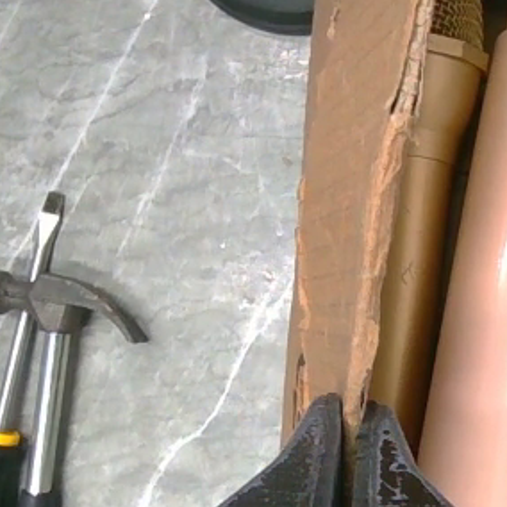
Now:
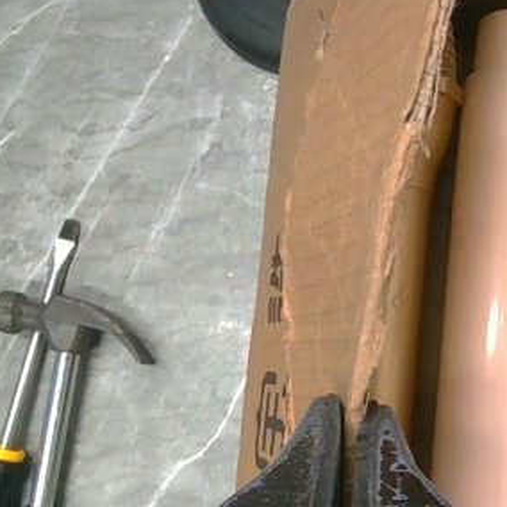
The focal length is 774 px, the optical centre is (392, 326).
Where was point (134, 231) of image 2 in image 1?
[121, 202]
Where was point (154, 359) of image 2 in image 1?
[147, 336]
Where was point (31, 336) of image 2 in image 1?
[19, 316]
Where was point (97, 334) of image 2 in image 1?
[86, 312]
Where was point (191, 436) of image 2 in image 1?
[189, 414]
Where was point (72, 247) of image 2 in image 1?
[57, 221]
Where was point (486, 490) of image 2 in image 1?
[491, 477]
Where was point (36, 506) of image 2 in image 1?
[33, 489]
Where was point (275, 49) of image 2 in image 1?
[261, 3]
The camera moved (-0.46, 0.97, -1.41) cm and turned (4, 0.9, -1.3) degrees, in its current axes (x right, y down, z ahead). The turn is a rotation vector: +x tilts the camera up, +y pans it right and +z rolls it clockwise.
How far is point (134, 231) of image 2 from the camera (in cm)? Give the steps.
In image 1: (121, 202)
Lens distortion: small
Corrected for the turn = (121, 202) rotated by (-4, -0.9, 1.3) degrees = (112, 250)
Shift in x = 112 - 134 = -22 px
Pixels from centre = 112 - 392 = -280 px
Depth = (focal length * move right - pixels from centre * move ahead) / shift = (774 * (-0.46) - (-280) * (-1.41)) / (-22) = (-356.04 - 394.8) / (-22) = -750.84 / (-22) = 34.1 cm
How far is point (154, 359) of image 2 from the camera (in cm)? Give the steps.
In image 1: (147, 336)
Lens distortion: small
Corrected for the turn = (147, 336) rotated by (-4, -0.9, 1.3) degrees = (132, 385)
Shift in y = 385 - 359 = 26 px
Pixels from centre = 385 - 326 = 59 px
Depth = (focal length * move down - pixels from centre * move ahead) / shift = (774 * 0.97 - 59 * (-1.41)) / 26 = (750.78 - (-83.19)) / 26 = 833.97 / 26 = 32.1 cm
